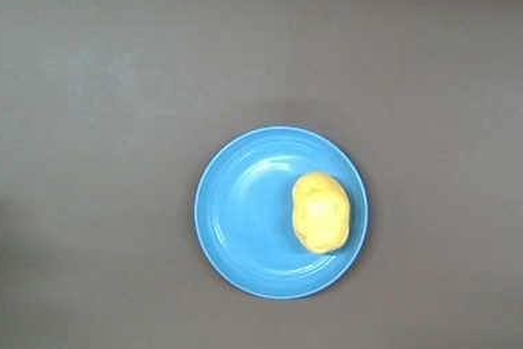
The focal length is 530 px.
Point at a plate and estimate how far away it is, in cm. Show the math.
Position in the image: (242, 207)
Endpoints: (194, 212), (367, 212)
Size in pixels = 367 - 194 = 173 px
Physical size ~ 20.0 cm
Depth = focal length * physical size / size in pixels = 530 * 20.0 / 173 = 61.3 cm
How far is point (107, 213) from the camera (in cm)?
62.5
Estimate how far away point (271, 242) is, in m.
0.621
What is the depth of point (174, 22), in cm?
61.6
